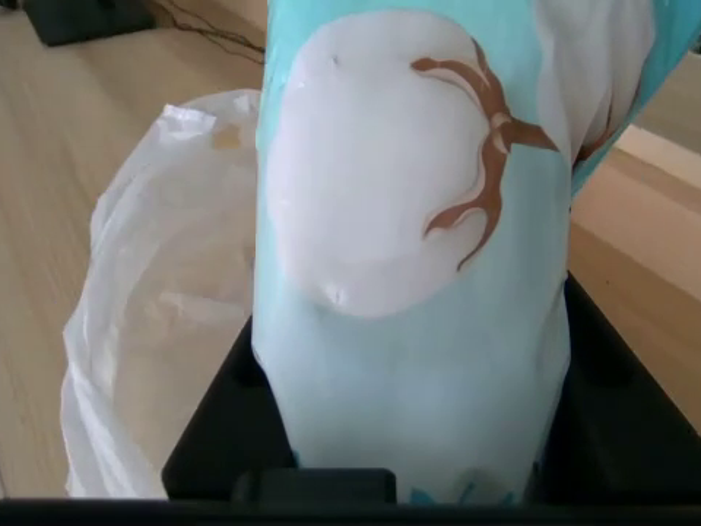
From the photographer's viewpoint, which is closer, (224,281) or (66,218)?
(224,281)

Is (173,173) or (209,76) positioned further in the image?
(209,76)

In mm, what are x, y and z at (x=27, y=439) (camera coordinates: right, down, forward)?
(-220, 121, 341)

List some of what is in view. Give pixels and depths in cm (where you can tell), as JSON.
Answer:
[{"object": "packet", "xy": [414, 249]}, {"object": "bag", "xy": [158, 336], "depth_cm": 26.1}]

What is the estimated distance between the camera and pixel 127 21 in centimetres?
82.4

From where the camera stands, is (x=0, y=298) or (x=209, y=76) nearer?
(x=0, y=298)

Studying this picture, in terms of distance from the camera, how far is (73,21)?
0.82 m

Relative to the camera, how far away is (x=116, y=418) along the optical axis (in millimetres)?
236

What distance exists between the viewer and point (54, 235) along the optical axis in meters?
0.48

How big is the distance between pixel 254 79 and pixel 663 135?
58.3 centimetres

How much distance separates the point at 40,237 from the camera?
1.567ft

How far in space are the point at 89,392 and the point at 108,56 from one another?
68.4cm

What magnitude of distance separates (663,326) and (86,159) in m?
0.62

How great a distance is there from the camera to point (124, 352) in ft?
0.82

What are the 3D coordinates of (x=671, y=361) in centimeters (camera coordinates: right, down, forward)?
(26.1, 8.0, 37.2)

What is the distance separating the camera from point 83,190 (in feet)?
1.73

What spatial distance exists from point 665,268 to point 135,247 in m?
0.43

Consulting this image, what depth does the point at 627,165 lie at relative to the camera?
0.41 metres
